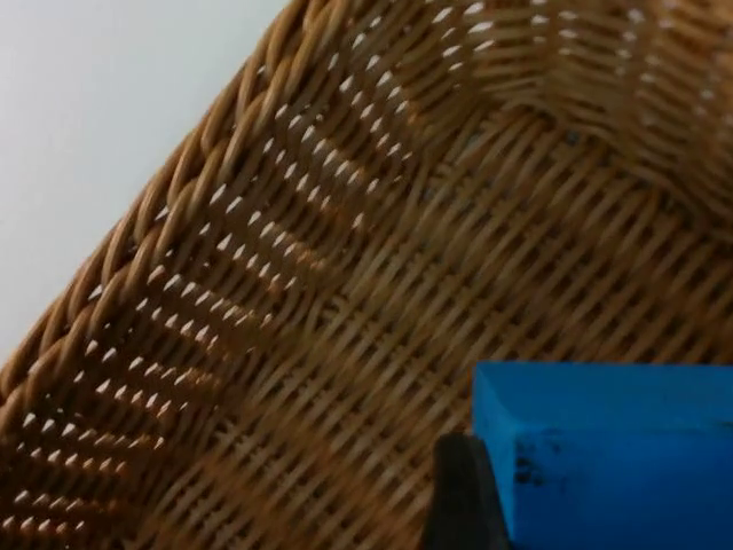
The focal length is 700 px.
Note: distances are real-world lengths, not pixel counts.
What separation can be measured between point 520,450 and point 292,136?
0.090m

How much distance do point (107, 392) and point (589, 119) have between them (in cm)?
14.4

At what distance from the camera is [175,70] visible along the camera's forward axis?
0.806 ft

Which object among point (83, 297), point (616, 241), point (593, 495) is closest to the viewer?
point (593, 495)

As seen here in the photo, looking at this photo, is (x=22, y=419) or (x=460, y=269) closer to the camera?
(x=22, y=419)

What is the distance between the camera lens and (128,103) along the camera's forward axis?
24.9 centimetres

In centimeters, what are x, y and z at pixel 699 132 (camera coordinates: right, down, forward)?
(7.9, -3.9, 16.7)

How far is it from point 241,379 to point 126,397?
33 mm

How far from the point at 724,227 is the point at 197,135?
0.133 meters

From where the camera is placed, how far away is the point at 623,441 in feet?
0.410

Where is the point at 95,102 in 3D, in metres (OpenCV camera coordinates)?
(-0.097, -0.069, 0.253)

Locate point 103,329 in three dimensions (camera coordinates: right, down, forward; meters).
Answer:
(-0.062, 0.008, 0.166)

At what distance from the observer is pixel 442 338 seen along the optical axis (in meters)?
0.193

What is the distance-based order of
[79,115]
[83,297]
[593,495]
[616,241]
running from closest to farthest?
[593,495]
[83,297]
[616,241]
[79,115]

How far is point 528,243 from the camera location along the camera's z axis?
0.190 metres

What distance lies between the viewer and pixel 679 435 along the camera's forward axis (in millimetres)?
124

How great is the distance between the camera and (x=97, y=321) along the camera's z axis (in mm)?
164

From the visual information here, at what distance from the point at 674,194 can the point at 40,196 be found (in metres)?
0.209

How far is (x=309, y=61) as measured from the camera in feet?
0.520

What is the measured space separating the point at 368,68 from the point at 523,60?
0.147 feet

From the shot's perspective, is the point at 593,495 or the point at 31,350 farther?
the point at 31,350

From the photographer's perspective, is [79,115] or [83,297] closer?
[83,297]

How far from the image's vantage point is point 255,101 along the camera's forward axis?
0.159m
